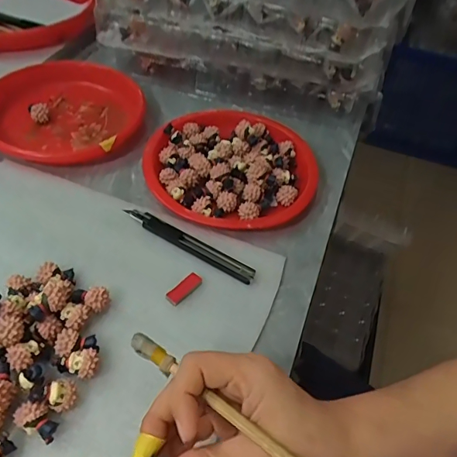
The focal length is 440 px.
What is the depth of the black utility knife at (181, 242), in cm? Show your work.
Edge pixels: (124, 209), (252, 279)
Real span across the view ≈ 13.5 cm
Apparent span = sqrt((252 - 124)^2 + (279 - 209)^2) = 146 px
Distance = focal length * real span / apparent span = 440 * 13.5 / 146 = 40.7 cm
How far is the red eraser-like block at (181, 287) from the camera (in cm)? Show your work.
Edge pixels: (169, 301), (199, 275)
Real span across the view ≈ 3.4 cm
Apparent span = sqrt((199 - 169)^2 + (301 - 275)^2) = 40 px
Distance = focal length * real span / apparent span = 440 * 3.4 / 40 = 37.4 cm
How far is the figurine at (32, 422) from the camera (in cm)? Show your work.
Edge pixels: (17, 407), (56, 430)
Real span across the view ≈ 3.0 cm
Apparent span = sqrt((56 - 17)^2 + (430 - 407)^2) = 45 px
Distance = focal length * real span / apparent span = 440 * 3.0 / 45 = 29.3 cm
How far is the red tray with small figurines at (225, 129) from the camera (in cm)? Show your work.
Edge pixels: (141, 167), (318, 167)
Real span across the view ≈ 18.9 cm
Apparent span = 318 - 141 = 177 px
Distance = focal length * real span / apparent span = 440 * 18.9 / 177 = 47.0 cm
